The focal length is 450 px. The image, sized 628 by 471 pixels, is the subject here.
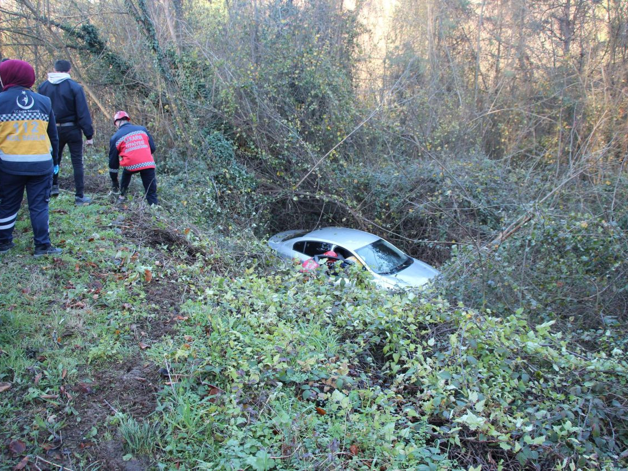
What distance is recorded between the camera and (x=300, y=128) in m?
10.5

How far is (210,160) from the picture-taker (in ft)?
32.9

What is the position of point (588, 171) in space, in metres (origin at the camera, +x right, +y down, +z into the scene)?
(5.12, -1.19, 8.44)

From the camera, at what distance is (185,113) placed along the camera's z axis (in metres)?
10.7

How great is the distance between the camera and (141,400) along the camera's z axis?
3.11 metres

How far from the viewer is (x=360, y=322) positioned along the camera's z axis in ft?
13.9

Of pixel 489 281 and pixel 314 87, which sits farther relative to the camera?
pixel 314 87

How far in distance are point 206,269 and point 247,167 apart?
525 cm

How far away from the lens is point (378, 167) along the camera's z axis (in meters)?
11.1

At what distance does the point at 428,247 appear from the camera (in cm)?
970

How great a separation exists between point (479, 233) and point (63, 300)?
622cm

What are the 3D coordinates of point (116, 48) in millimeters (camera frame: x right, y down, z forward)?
(-5396, -5122, 12299)

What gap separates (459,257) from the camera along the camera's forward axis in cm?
624

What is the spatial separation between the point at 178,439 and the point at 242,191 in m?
7.23

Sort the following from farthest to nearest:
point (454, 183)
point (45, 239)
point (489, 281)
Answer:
point (454, 183), point (489, 281), point (45, 239)

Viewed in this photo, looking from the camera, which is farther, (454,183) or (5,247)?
(454,183)

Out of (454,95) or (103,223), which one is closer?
(103,223)

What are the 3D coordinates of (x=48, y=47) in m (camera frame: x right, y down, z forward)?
(-6.92, -4.91, 11.70)

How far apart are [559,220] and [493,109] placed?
902 centimetres

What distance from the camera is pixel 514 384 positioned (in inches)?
142

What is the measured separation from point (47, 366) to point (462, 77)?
50.9 ft

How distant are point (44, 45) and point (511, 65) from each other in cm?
1404

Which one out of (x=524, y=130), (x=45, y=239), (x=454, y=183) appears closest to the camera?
(x=45, y=239)
